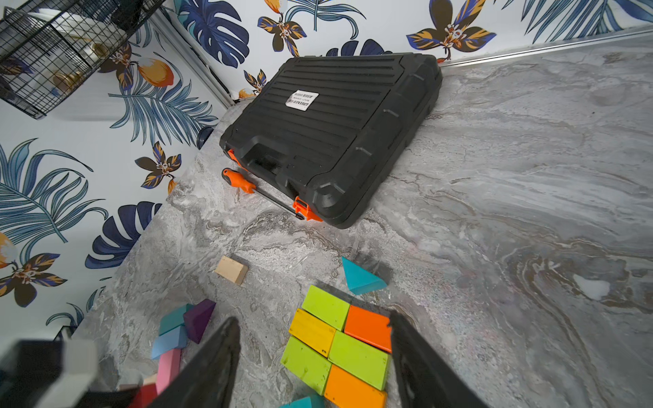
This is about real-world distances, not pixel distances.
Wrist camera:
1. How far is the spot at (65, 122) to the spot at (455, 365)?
83.7 cm
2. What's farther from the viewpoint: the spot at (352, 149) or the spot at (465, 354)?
the spot at (352, 149)
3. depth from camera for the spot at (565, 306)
20.1 cm
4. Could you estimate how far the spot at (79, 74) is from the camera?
43.9 cm
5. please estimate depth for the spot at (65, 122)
52.6 cm
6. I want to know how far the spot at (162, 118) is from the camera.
67.7 cm
